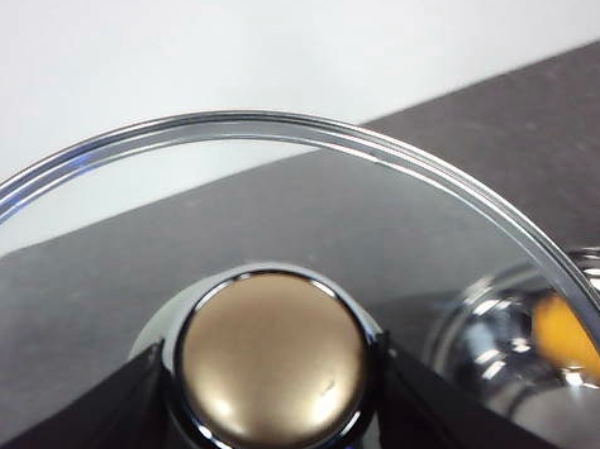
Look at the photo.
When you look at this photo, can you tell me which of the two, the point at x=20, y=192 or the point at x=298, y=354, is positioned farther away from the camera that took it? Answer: Probably the point at x=20, y=192.
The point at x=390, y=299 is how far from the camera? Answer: Maybe 23.7 inches.
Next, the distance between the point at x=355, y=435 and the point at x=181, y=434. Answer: Close to 1.3 inches.
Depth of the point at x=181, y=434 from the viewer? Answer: 4.3 inches or so.
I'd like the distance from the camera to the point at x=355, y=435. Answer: The depth is 4.1 inches.
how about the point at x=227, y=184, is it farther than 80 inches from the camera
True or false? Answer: False.
